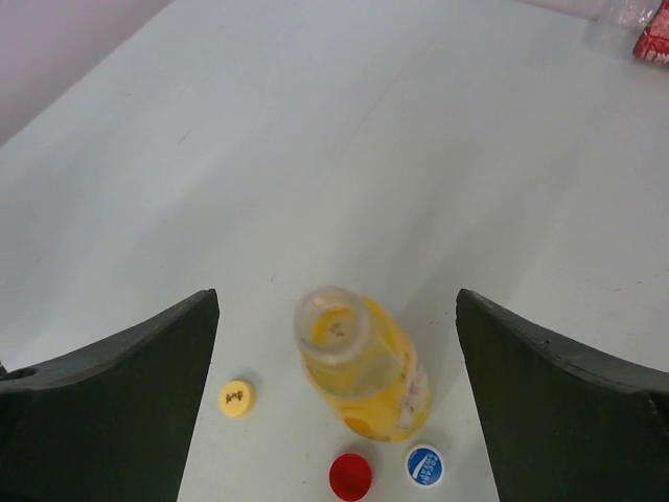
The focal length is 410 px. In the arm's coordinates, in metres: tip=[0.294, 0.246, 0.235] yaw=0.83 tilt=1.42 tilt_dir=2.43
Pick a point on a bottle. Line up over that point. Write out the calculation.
Bottle: at (363, 368)
Spot straight below the gripper: (344, 317)
Gap right in the image ~ 0.005 m
Gap up in the image ~ -0.016 m
Image right, in the arm's axes = (cos(yaw), sin(yaw)) = (cos(0.83), sin(0.83)) = (0.675, 0.738)
Image up, in the arm's axes = (-sin(yaw), cos(yaw)) = (-0.738, 0.675)
Move = gap right * image right + gap up * image up = 0.005 * (0.675, 0.738) + (-0.016) * (-0.738, 0.675) = (0.015, -0.007) m
New position = tip + move = (0.294, 0.246) + (0.015, -0.007) = (0.309, 0.239) m
Distance to move = sqrt(0.015**2 + (-0.007)**2) = 0.017 m
Already lined up (within 0.02 m)? 0.017 < 0.02, so yes
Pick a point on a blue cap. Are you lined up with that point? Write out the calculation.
Blue cap: at (423, 464)
Spot straight below the gripper: (344, 317)
Gap right in the image ~ 0.025 m
Gap up in the image ~ -0.045 m
Image right, in the arm's axes = (cos(yaw), sin(yaw)) = (cos(0.83), sin(0.83)) = (0.675, 0.738)
Image up, in the arm's axes = (-sin(yaw), cos(yaw)) = (-0.738, 0.675)
Move = gap right * image right + gap up * image up = 0.025 * (0.675, 0.738) + (-0.045) * (-0.738, 0.675) = (0.050, -0.012) m
New position = tip + move = (0.294, 0.246) + (0.050, -0.012) = (0.344, 0.234) m
Distance to move = sqrt(0.050**2 + (-0.012)**2) = 0.051 m
Lined up (within 0.02 m)? 0.051 >= 0.02, so no
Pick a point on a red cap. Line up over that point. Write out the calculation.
Red cap: at (349, 471)
Spot straight below the gripper: (344, 317)
Gap right in the image ~ -0.030 m
Gap up in the image ~ -0.048 m
Image right, in the arm's axes = (cos(yaw), sin(yaw)) = (cos(0.83), sin(0.83)) = (0.675, 0.738)
Image up, in the arm's axes = (-sin(yaw), cos(yaw)) = (-0.738, 0.675)
Move = gap right * image right + gap up * image up = -0.030 * (0.675, 0.738) + (-0.048) * (-0.738, 0.675) = (0.015, -0.055) m
New position = tip + move = (0.294, 0.246) + (0.015, -0.055) = (0.309, 0.191) m
Distance to move = sqrt(0.015**2 + (-0.055)**2) = 0.057 m
Already lined up (within 0.02 m)? 0.057 >= 0.02, so no
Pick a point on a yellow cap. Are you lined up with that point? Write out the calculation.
Yellow cap: at (235, 396)
Spot straight below the gripper: (344, 317)
Gap right in the image ~ -0.127 m
Gap up in the image ~ 0.009 m, ignoring height (the point only appears below the landing spot because of the viewpoint)
Image right, in the arm's axes = (cos(yaw), sin(yaw)) = (cos(0.83), sin(0.83)) = (0.675, 0.738)
Image up, in the arm's axes = (-sin(yaw), cos(yaw)) = (-0.738, 0.675)
Move = gap right * image right + gap up * image up = -0.127 * (0.675, 0.738) + 0.009 * (-0.738, 0.675) = (-0.092, -0.088) m
New position = tip + move = (0.294, 0.246) + (-0.092, -0.088) = (0.202, 0.158) m
Distance to move = sqrt((-0.092)**2 + (-0.088)**2) = 0.127 m
Lined up (within 0.02 m)? 0.127 >= 0.02, so no
